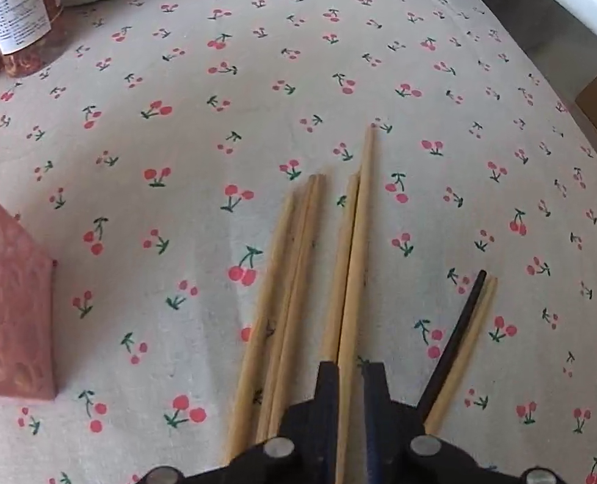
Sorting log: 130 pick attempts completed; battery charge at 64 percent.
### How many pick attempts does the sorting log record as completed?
The log records 130 completed pick attempts.

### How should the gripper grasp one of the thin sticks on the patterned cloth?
Gently, near its middle.

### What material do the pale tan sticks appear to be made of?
The pale tan sticks appear to be made of wood or bamboo.

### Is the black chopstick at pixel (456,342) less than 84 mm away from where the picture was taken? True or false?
false

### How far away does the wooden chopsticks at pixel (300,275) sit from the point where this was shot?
Approximately 156 mm.

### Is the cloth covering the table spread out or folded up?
The cloth is spread out over the table.

